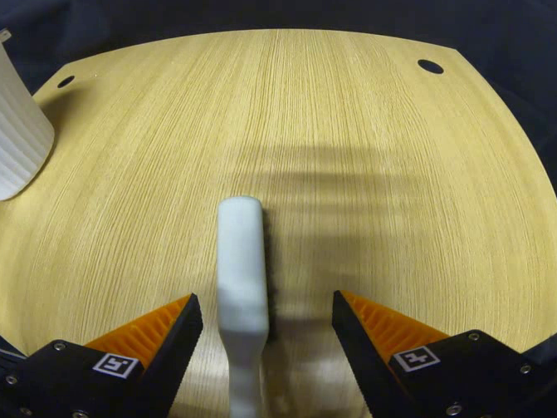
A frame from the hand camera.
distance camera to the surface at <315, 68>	387 mm.
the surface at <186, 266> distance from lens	245 mm.
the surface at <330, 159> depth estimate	299 mm.
